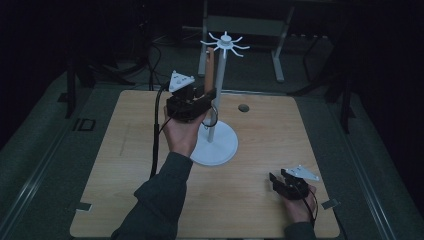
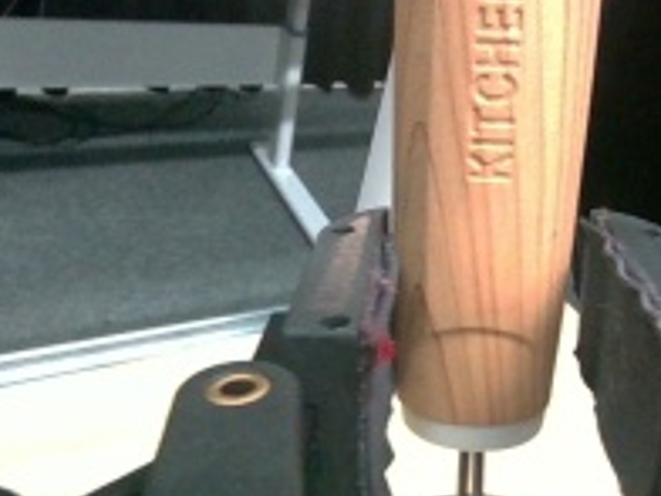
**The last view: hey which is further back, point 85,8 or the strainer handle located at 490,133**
point 85,8

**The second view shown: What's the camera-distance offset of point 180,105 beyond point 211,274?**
2.1 feet

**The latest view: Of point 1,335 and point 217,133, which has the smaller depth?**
point 1,335

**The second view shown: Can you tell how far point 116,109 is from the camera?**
7.3 feet

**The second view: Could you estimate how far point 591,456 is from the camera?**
1.6 feet

